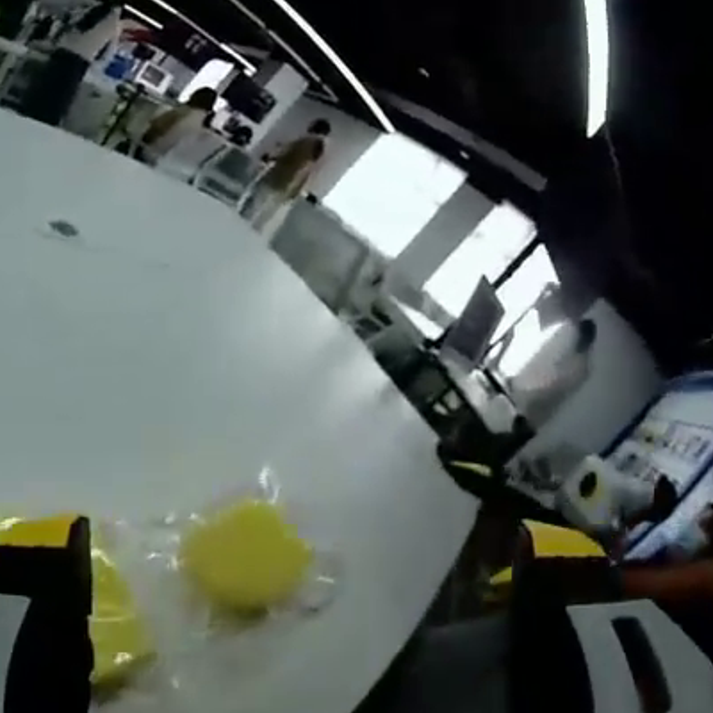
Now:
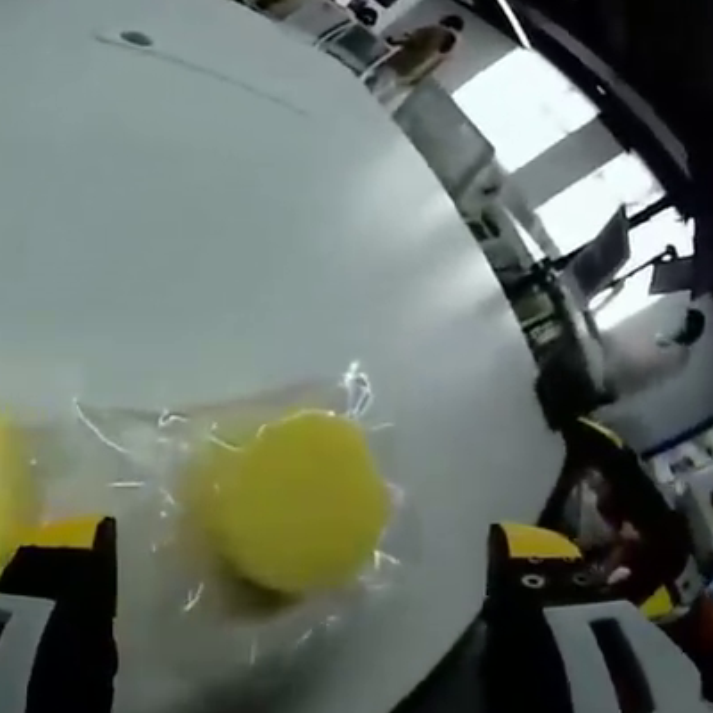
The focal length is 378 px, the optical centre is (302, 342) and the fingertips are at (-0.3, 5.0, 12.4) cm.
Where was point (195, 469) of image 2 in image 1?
[188, 543]
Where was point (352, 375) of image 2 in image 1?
[264, 477]
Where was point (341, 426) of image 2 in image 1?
[263, 505]
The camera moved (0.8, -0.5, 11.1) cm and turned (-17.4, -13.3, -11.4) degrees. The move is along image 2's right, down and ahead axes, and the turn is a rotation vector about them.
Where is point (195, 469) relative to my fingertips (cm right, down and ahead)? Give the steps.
Same point in image 1: (188, 543)
Lens distortion: too large to triangulate
Depth ~ 15.0 cm
Right of the camera ~ -4.6 cm
Down from the camera ~ 5.4 cm
Offset = (right, down, depth) - fingertips = (-4.6, 5.4, 15.0) - (-0.3, 5.0, 12.4) = (-4.3, 0.4, 2.6) cm
Would closing now pinch that exact spot? no
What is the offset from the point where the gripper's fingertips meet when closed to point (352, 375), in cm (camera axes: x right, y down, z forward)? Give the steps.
Same point in image 1: (264, 477)
Lens distortion: too large to triangulate
Depth ~ 24.6 cm
Right of the camera = (x - centre x) * depth / focal length = (352 - 302) * 24.6 / 378 = 3.3 cm
Down from the camera = (y - centre y) * depth / focal length = (375 - 342) * 24.6 / 378 = 2.1 cm
Offset = (right, down, depth) - fingertips = (3.3, 2.1, 24.6) - (-0.3, 5.0, 12.4) = (3.6, -2.9, 12.2) cm
Would closing now pinch that exact spot? no
